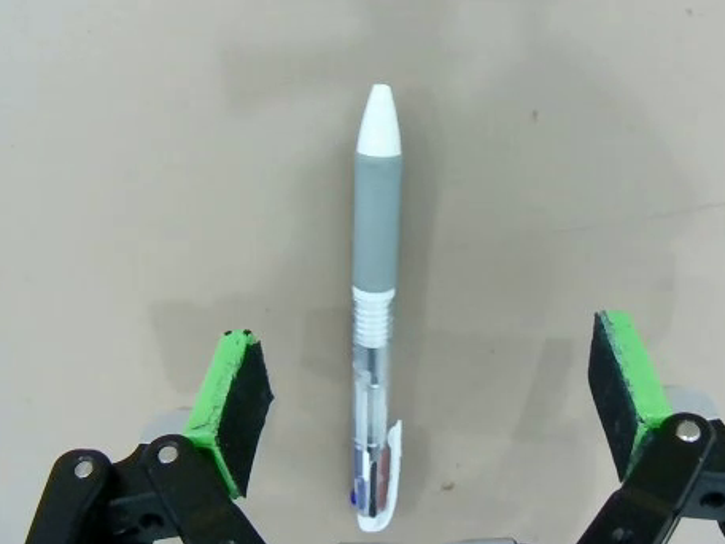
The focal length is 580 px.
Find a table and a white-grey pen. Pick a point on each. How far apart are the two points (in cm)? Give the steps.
Table: at (705, 31), depth ~ 14.2 cm
White-grey pen: at (374, 287), depth ~ 14.4 cm
Difference across the image ~ 11.4 cm
Depth difference = 14.4 - 14.2 = 0.2 cm
Total distance = sqrt(difference across the image**2 + depth difference**2) = sqrt(11.4**2 + 0.2**2) = 11.4 cm
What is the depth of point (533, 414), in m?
0.173
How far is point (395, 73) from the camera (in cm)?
14.0
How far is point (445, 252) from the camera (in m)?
0.154
